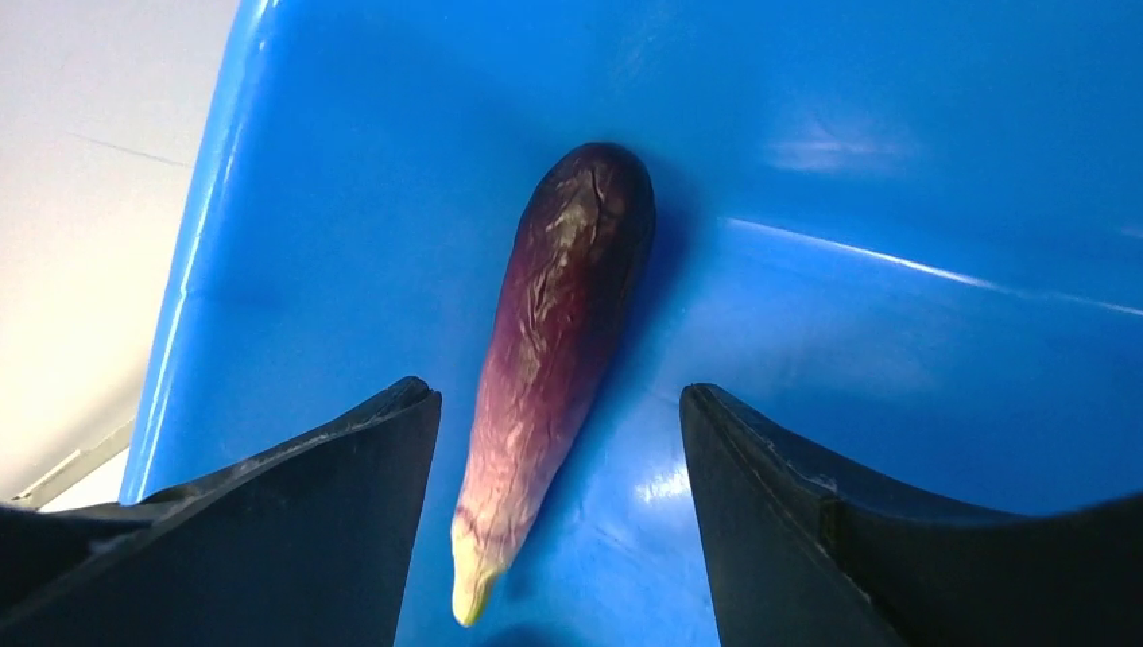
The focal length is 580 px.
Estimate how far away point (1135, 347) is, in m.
0.132
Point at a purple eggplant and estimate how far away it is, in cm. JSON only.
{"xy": [568, 298], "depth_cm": 17.5}
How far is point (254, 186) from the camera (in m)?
0.137
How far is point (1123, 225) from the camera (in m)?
0.112
